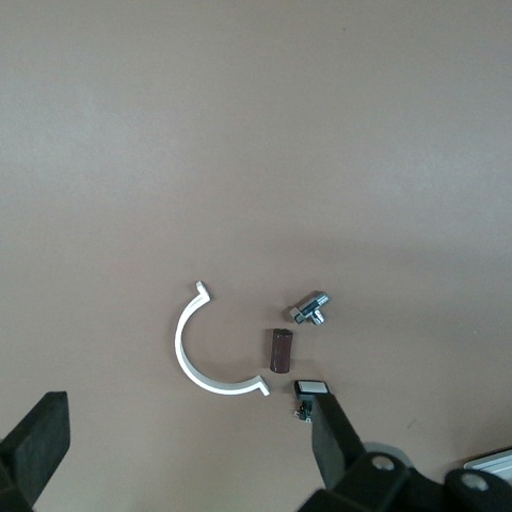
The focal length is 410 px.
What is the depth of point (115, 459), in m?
0.66
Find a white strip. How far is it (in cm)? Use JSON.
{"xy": [203, 381], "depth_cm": 62.0}
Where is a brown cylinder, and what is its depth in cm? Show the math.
Pixel: (281, 356)
Endpoints: (279, 373), (283, 329)
Size in pixels = sqrt((283 - 279)^2 + (373 - 329)^2) = 44 px
Physical size: about 6.5 cm
Distance from the camera = focal length * physical size / size in pixels = 410 * 6.5 / 44 = 60.6 cm
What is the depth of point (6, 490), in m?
0.09
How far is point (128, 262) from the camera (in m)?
0.60
